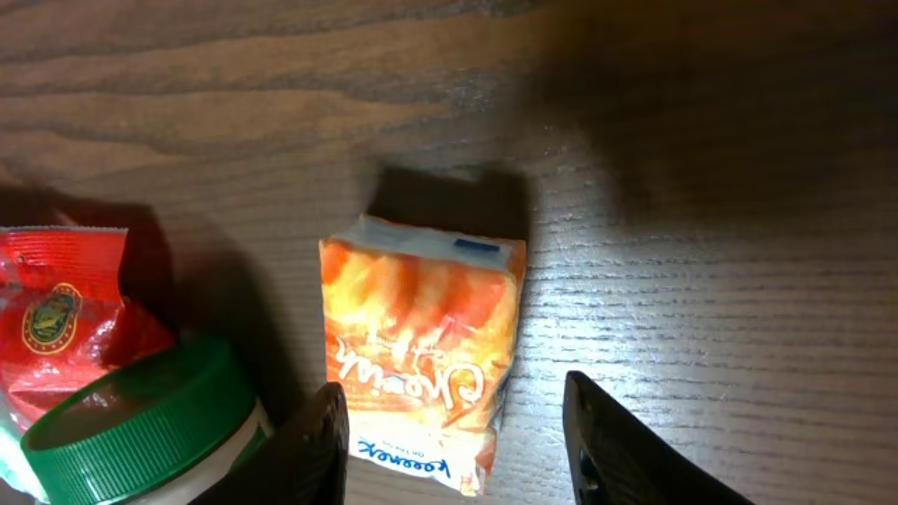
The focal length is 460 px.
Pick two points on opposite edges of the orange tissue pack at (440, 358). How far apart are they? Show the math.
True size ≈ 4.9 cm
Endpoints: (327, 340), (510, 370)
Size in pixels = √((510 - 327)² + (370 - 340)²) = 185 px
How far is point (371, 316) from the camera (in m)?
0.115
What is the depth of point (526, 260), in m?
0.126
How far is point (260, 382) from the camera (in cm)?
18.8
